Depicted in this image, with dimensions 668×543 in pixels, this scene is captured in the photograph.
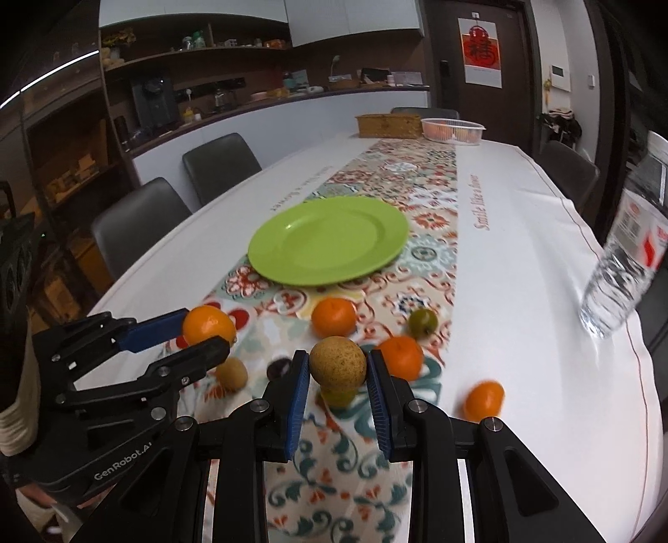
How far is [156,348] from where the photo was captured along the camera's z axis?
248mm

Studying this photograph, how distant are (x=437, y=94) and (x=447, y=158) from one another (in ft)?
5.233

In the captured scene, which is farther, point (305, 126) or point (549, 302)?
point (305, 126)

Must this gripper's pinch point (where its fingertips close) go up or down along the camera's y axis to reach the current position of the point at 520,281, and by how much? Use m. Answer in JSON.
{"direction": "up", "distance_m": 0.044}

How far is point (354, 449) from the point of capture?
0.156 m

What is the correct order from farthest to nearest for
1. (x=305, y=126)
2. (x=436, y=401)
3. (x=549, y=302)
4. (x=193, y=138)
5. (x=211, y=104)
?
(x=305, y=126) > (x=211, y=104) > (x=193, y=138) > (x=549, y=302) > (x=436, y=401)

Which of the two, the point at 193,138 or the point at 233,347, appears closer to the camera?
the point at 233,347

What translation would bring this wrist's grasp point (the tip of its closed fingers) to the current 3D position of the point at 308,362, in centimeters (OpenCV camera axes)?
(-1.5, -0.2, -1.4)

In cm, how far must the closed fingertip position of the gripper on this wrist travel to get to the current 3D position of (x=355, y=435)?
8.0

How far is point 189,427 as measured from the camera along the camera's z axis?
6.1cm

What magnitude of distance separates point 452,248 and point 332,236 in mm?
166

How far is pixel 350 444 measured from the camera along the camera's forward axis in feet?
0.524

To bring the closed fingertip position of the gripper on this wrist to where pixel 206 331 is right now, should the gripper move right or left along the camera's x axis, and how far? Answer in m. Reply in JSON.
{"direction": "left", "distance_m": 0.084}

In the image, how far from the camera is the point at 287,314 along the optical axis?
0.867ft

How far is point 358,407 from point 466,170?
24.06 inches

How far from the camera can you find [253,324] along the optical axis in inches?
10.25

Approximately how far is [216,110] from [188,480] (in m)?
1.899

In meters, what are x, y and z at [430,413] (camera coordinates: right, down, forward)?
(0.030, 0.041, 0.072)

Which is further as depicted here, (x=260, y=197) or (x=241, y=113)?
(x=241, y=113)

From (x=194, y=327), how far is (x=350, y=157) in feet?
2.320

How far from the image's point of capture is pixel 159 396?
8.7 cm

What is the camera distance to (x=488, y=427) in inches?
2.39

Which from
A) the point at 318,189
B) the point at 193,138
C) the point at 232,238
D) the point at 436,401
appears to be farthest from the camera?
the point at 193,138

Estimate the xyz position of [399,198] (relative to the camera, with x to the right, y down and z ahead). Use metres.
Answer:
(0.110, -0.160, 0.436)

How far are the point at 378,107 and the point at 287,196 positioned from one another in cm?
162.0

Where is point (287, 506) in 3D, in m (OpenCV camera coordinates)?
(-0.035, 0.150, 0.127)

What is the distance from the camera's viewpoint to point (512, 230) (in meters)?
0.326
